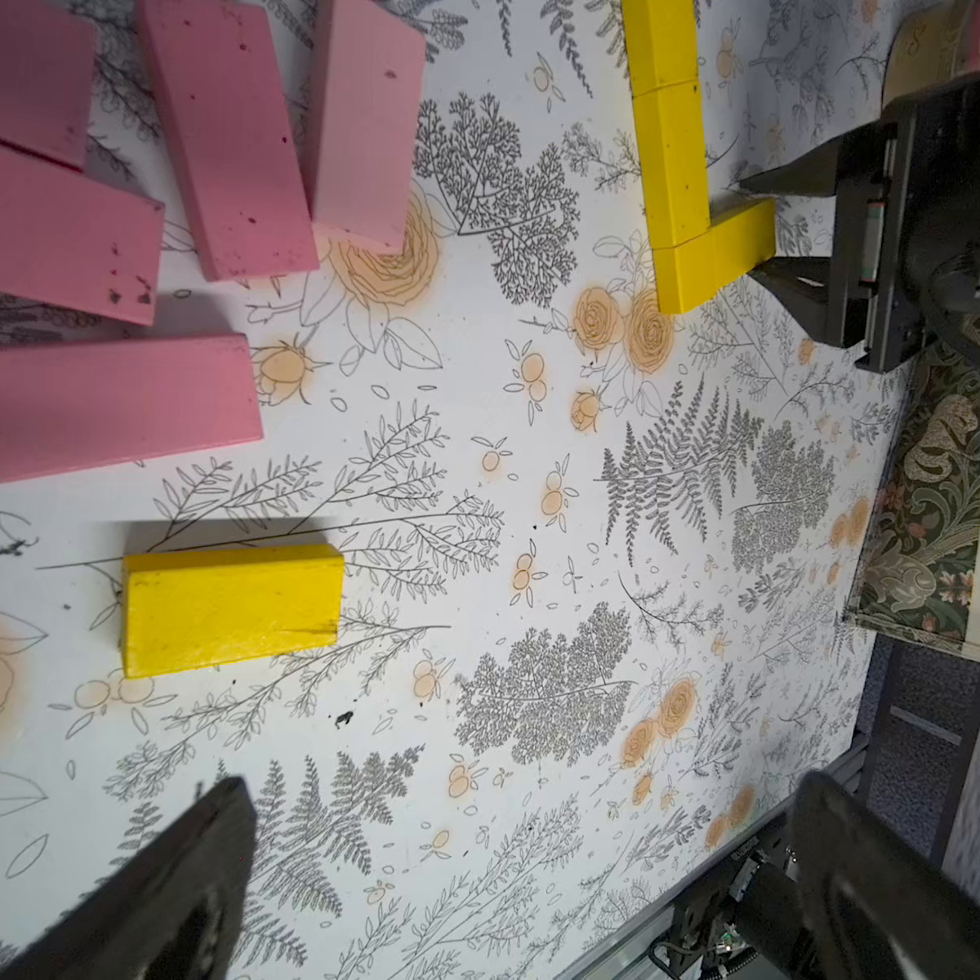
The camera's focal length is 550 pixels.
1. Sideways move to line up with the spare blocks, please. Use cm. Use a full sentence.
Compared with the fingertips, the spare blocks sits off to the side by 10.2cm to the left.
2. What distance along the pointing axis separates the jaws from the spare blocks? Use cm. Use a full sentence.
Measured along the approach axis, the fingertips are short of the spare blocks by 6.8cm.
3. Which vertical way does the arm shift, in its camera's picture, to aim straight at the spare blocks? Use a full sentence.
In image space, the end effector points at the spare blocks after moving up.
